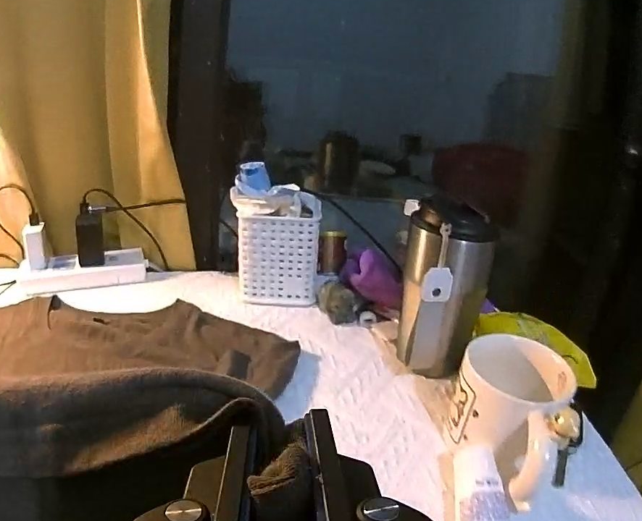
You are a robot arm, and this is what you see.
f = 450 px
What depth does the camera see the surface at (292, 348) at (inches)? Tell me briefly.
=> From the viewpoint of this photo, the surface at (292, 348) is 18.0 in away.
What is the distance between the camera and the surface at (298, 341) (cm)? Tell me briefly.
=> In camera coordinates, the surface at (298, 341) has a depth of 47.1 cm.
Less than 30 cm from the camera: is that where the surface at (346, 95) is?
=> no
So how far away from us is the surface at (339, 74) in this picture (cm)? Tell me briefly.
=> The surface at (339, 74) sits 65.7 cm from the camera.
